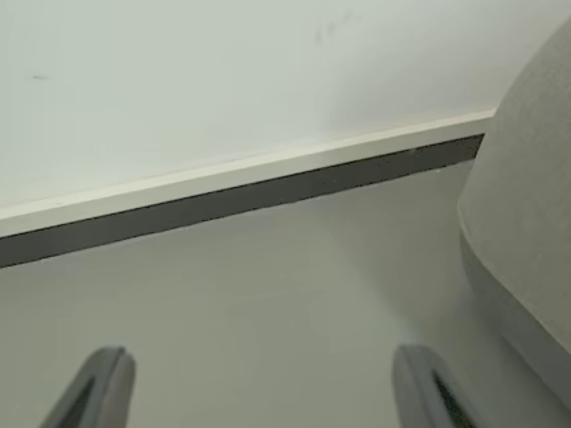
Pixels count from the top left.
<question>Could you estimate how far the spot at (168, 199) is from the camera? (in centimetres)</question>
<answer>Around 69.9 centimetres.</answer>
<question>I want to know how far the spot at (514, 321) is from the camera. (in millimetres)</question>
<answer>Around 578 millimetres.</answer>
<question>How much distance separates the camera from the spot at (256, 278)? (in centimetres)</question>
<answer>Around 69.5 centimetres.</answer>
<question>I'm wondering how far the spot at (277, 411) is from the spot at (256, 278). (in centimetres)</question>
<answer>Around 16.9 centimetres.</answer>
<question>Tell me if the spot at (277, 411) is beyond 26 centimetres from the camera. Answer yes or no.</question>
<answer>Yes.</answer>
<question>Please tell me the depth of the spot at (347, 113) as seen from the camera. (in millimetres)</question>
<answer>Around 768 millimetres.</answer>
